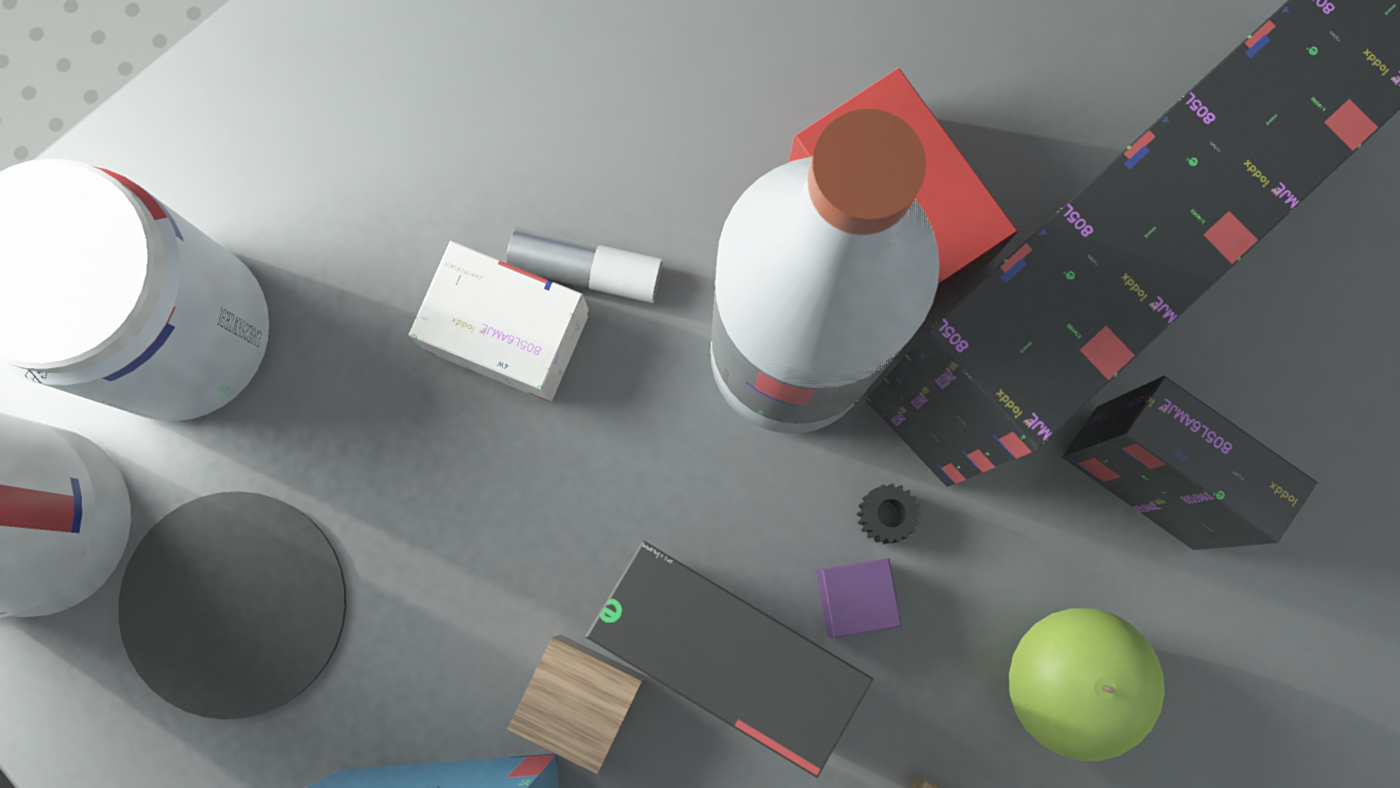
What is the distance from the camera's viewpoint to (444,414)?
2.195 ft

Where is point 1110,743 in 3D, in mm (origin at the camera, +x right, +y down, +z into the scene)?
(172, 146, 599)

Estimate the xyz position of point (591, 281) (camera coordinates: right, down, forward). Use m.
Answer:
(-0.050, -0.052, 0.661)

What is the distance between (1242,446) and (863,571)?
0.545ft

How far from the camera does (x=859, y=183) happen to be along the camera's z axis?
37.5 centimetres

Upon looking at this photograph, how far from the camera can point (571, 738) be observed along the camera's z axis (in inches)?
23.90

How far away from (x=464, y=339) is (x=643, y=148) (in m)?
0.134

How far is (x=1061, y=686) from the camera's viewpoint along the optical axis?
598mm

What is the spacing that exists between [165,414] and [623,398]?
20.6cm

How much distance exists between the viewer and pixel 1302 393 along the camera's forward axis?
0.672 metres

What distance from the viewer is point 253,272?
678 mm

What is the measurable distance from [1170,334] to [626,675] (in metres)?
0.301

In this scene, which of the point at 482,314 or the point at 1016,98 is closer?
the point at 482,314

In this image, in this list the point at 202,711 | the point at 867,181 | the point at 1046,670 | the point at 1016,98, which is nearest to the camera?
the point at 867,181

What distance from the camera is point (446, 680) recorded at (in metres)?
0.652

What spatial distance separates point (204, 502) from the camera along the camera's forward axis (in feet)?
2.161

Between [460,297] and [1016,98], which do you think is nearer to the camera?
[460,297]
